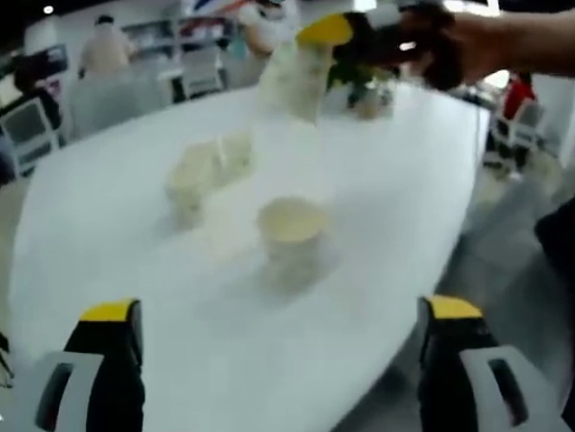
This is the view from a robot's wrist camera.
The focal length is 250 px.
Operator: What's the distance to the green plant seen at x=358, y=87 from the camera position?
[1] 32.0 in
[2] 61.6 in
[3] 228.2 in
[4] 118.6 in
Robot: 1
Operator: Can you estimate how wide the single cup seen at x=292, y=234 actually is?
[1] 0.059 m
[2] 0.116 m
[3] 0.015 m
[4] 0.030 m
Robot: 1
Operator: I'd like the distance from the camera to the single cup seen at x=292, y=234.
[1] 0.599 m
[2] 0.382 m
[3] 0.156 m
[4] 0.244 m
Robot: 4
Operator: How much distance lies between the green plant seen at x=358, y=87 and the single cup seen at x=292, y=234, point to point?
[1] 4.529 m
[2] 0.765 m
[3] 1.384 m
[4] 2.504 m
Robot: 2
